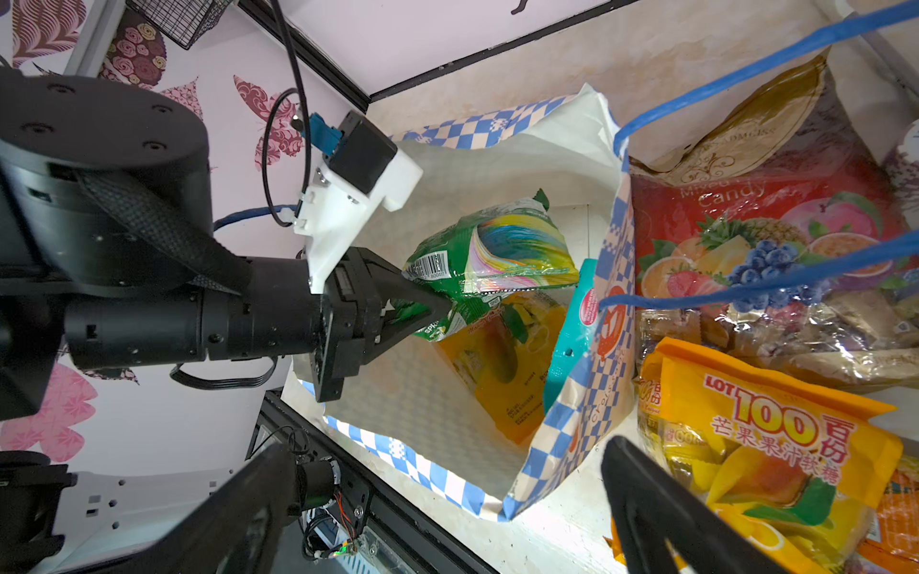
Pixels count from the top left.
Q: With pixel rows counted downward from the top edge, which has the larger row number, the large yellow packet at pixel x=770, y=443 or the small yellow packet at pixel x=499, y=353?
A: The large yellow packet.
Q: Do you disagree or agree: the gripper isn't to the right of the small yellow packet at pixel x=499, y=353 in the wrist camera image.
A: Agree.
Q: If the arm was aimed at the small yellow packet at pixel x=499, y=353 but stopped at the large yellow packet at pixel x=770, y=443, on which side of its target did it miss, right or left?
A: Right.
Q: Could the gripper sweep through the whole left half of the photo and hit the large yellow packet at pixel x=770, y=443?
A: No.
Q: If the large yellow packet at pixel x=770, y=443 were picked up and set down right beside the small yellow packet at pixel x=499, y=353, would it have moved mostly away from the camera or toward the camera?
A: Away from the camera.
